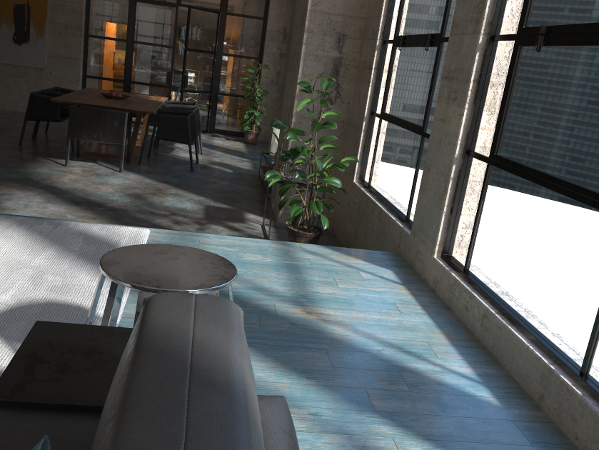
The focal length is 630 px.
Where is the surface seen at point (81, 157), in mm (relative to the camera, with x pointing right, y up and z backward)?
(-2925, 906, -8422)

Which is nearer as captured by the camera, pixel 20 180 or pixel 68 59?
pixel 20 180

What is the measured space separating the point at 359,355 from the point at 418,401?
39cm

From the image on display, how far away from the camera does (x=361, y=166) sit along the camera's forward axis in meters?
5.88

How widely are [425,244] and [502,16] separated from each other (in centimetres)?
137

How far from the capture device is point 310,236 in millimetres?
5353

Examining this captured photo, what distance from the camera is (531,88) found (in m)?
3.01

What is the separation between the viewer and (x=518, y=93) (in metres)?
3.13

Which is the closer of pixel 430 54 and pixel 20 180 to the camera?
pixel 430 54

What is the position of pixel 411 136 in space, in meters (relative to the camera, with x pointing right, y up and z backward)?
(0.81, 0.64, -4.64)

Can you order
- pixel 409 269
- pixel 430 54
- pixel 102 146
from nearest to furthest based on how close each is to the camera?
pixel 409 269
pixel 430 54
pixel 102 146

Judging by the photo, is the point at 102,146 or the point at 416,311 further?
the point at 102,146

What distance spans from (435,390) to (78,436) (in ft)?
5.26

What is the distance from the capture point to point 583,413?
7.42 feet

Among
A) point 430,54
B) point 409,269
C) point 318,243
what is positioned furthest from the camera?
point 318,243

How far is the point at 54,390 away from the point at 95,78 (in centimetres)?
1168

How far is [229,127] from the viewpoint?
12.7 meters

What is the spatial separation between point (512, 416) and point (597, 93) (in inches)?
50.5

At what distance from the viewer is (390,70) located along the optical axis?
5352mm

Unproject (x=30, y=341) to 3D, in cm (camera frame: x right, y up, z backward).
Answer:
(-70, -30, -162)

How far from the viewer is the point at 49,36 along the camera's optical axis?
38.1ft

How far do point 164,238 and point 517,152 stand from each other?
83.5 inches

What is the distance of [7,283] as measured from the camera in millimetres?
2908
